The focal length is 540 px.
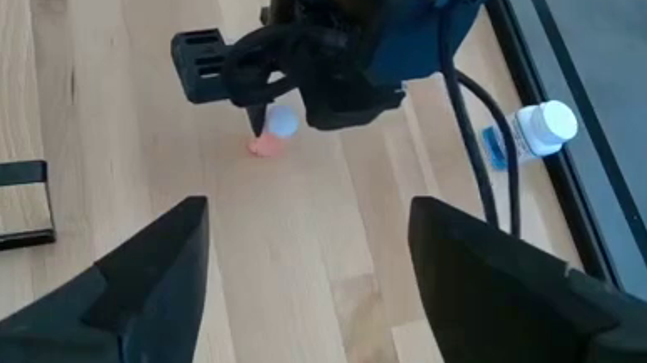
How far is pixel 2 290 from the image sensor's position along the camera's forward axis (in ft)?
1.195

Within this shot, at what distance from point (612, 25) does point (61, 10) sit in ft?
7.821

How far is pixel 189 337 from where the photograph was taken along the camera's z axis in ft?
0.317

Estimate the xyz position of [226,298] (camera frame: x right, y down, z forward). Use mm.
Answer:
(-79, 93, 435)

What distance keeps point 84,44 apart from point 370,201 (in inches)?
11.69

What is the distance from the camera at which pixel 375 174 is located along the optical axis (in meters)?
0.532

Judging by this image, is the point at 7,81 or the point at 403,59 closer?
the point at 403,59

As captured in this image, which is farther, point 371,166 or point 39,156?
point 371,166

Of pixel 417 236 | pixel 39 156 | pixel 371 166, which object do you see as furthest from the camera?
pixel 371 166

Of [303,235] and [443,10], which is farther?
[303,235]

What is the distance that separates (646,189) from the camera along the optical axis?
2.097 metres

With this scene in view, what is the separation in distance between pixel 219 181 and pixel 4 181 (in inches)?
9.41

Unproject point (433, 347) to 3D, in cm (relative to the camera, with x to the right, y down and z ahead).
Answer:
(9.4, 14.4, 50.5)

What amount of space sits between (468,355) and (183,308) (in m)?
0.045

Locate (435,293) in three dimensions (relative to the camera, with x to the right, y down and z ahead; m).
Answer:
(0.019, 0.019, 0.097)

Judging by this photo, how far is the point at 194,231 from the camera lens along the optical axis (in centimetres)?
9.0

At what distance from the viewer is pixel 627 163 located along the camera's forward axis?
209.7 cm

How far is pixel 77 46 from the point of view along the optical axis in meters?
0.437

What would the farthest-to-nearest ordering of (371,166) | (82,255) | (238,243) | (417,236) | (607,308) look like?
(371,166) → (238,243) → (82,255) → (417,236) → (607,308)

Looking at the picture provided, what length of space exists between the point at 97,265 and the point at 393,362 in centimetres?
44.2

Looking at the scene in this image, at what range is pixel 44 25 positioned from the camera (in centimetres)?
42.7

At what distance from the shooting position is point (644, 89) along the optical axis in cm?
226.2

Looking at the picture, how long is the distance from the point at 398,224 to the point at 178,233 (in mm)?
450
